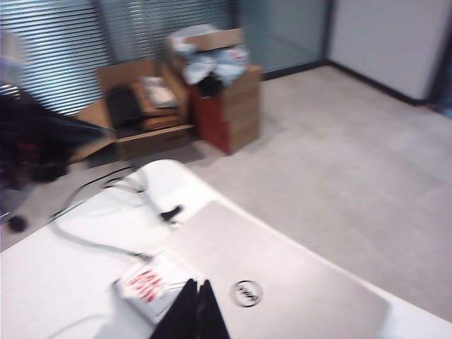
The side offset from the fingertips to the laptop at <275, 289> works out to 7 cm to the right.
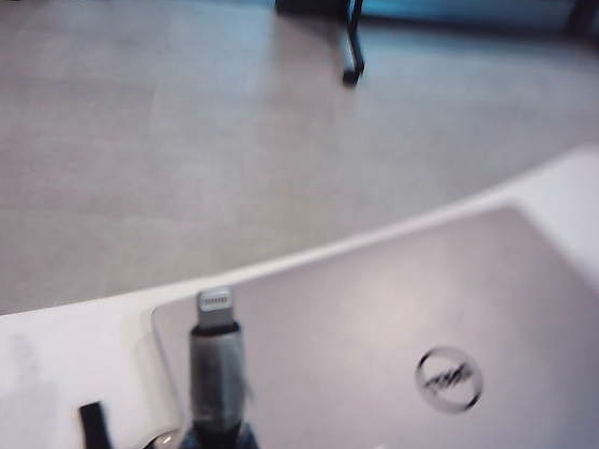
The side offset from the fingertips to the laptop works out to 12 cm to the right.
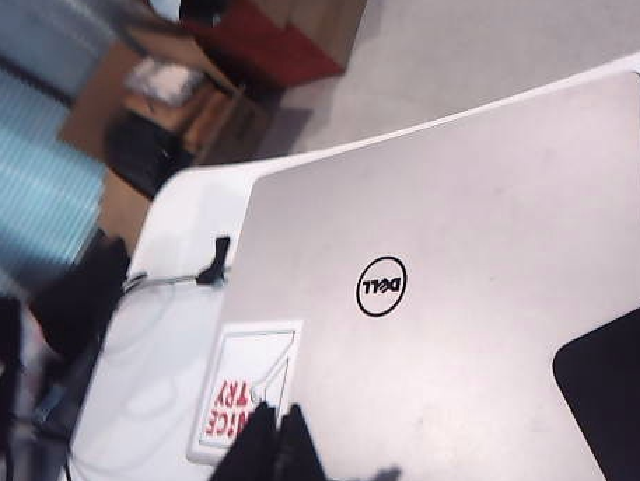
The side offset from the fingertips to the laptop at <437, 255> works out to 6 cm to the right.
